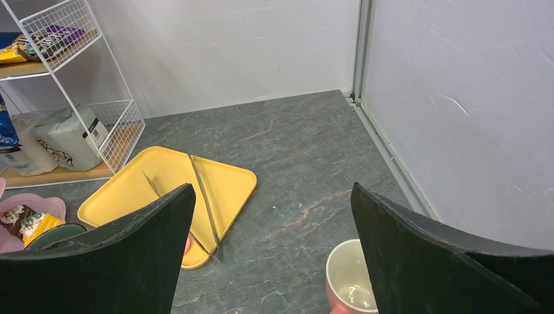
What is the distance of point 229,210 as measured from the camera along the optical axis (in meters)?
0.514

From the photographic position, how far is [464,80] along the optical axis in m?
0.393

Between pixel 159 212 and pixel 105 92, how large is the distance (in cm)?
76.6

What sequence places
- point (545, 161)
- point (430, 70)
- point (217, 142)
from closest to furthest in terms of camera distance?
point (545, 161)
point (430, 70)
point (217, 142)

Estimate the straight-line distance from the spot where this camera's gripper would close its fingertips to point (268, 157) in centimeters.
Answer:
46.5

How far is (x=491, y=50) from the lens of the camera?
342 millimetres

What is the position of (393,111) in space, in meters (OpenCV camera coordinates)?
(0.257, -0.101, 0.614)

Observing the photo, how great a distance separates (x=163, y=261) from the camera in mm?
110

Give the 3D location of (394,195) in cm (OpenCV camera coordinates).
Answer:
(21.3, 6.9, 50.5)

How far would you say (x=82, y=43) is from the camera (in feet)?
1.820

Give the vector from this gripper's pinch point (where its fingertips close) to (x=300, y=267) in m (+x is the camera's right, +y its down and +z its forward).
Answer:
(0.040, 0.148, 0.277)

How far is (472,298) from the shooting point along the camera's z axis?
62 millimetres

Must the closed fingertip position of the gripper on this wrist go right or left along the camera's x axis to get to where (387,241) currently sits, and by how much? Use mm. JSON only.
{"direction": "right", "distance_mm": 43}

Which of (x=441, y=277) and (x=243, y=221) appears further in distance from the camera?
(x=243, y=221)

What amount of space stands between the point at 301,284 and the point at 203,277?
15.0cm

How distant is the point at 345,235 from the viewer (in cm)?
45.8

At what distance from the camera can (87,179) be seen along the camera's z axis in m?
0.617

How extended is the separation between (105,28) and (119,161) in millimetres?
304

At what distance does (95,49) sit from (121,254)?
29.55 inches

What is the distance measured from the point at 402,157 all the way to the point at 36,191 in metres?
0.795

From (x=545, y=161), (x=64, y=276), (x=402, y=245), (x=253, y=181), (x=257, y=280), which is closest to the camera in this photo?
(x=64, y=276)

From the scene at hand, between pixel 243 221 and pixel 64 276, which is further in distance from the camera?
pixel 243 221

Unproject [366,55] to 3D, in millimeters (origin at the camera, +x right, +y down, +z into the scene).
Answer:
(232, -261, 715)

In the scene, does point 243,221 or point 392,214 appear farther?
point 243,221

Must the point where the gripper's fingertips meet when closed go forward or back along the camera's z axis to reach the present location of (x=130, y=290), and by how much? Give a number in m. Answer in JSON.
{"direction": "back", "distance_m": 0.064}

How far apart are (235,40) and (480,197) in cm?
59.4

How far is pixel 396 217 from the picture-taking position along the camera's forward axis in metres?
0.098
